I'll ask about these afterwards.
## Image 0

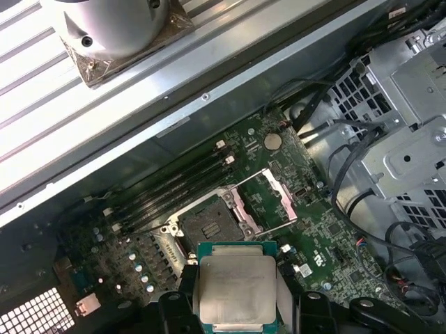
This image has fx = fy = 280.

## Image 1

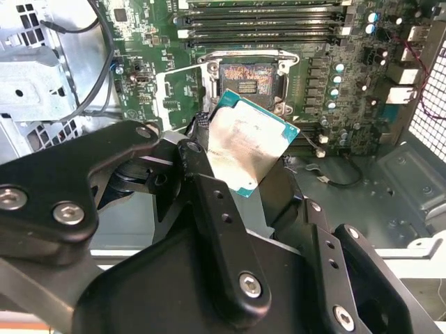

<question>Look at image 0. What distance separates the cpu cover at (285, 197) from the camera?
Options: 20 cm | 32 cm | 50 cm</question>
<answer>32 cm</answer>
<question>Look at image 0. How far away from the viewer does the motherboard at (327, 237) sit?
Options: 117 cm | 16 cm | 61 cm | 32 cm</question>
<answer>32 cm</answer>
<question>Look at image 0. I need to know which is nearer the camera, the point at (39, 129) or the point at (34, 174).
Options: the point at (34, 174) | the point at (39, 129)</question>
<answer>the point at (34, 174)</answer>
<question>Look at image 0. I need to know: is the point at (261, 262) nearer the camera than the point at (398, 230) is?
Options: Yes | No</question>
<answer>Yes</answer>
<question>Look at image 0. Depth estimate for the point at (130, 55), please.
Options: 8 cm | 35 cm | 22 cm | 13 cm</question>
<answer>35 cm</answer>
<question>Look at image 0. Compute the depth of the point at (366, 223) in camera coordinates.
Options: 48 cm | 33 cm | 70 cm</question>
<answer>33 cm</answer>
